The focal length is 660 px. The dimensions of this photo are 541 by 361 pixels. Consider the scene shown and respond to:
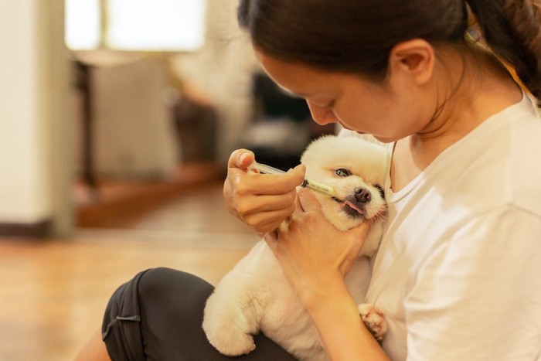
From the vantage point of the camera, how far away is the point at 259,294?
3.28 ft

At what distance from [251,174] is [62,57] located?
7.87 feet

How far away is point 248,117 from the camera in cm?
616

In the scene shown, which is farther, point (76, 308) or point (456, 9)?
point (76, 308)

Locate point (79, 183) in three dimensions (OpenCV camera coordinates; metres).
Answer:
(-1.36, 0.02, 4.73)

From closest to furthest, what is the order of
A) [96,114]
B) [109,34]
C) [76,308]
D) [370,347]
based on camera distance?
[370,347]
[76,308]
[96,114]
[109,34]

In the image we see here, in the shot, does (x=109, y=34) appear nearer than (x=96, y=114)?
No

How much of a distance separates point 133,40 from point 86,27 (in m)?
0.69

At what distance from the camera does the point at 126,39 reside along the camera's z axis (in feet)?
19.9

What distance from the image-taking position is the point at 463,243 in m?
0.71

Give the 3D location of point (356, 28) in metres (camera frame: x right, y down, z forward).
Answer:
(0.09, -0.16, 0.71)

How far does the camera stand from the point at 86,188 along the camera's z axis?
14.9ft

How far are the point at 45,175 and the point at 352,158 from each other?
2321 millimetres

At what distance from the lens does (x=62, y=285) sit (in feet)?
7.76

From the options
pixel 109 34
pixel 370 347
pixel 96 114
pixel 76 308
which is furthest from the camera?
pixel 109 34

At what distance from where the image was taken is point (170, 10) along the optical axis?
20.6ft

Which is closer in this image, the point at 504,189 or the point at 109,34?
the point at 504,189

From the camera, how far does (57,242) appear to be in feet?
9.97

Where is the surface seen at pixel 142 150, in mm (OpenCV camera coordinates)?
(-945, -223, 4906)

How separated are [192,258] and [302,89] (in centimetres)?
210

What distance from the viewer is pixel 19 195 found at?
3.01 metres

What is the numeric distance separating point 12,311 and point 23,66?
1.28 m

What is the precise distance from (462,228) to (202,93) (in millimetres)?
5605
